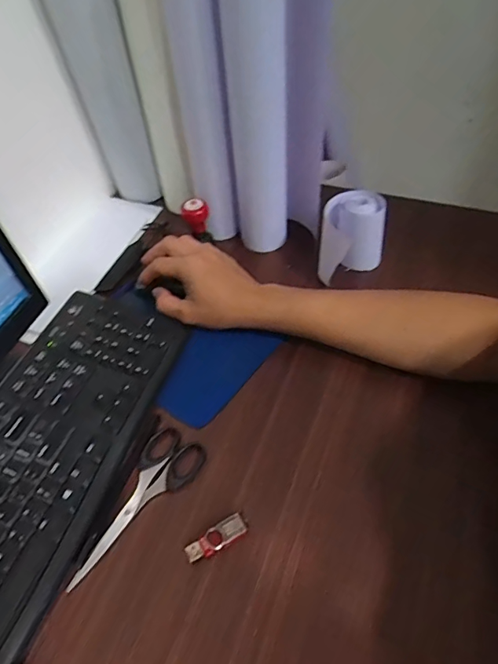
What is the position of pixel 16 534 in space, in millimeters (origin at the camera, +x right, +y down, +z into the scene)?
(-191, 167, 387)

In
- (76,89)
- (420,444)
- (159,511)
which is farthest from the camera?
(76,89)

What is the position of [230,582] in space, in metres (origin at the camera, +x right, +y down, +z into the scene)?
(-0.015, 0.199, 0.372)

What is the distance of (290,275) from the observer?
63.0 centimetres

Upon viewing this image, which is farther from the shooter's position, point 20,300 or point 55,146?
point 55,146

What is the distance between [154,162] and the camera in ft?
2.164

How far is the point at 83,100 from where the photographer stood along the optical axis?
0.602m

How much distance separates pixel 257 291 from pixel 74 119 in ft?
1.178

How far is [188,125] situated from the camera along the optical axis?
0.547m

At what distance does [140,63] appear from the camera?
0.550 m

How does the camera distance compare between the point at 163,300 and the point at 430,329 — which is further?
the point at 163,300

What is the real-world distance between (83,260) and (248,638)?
58.4 centimetres

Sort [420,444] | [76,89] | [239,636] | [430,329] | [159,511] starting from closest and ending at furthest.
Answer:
[239,636], [159,511], [430,329], [420,444], [76,89]

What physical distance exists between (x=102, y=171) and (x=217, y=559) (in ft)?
1.821

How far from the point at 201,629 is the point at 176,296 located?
32.4 cm

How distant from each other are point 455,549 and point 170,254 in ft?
1.513

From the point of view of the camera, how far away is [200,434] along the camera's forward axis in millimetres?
461

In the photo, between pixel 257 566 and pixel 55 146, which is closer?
pixel 257 566

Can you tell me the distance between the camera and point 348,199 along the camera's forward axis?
0.549 meters

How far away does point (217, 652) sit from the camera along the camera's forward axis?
0.350 metres

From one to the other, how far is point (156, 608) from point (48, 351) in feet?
0.902

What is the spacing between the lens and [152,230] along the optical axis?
2.123ft

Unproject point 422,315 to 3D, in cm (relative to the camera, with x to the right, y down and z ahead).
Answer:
(17.0, -1.6, 45.9)
